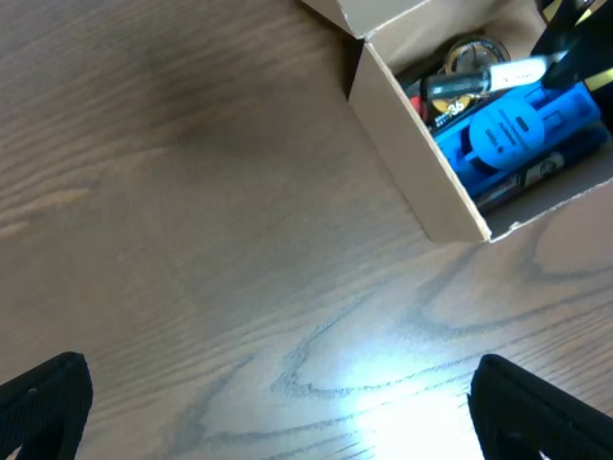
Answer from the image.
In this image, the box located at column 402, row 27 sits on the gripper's right.
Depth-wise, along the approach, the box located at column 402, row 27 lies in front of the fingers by 8.2 inches.
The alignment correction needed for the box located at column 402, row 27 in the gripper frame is 3.0 inches to the right and 2.9 inches up.
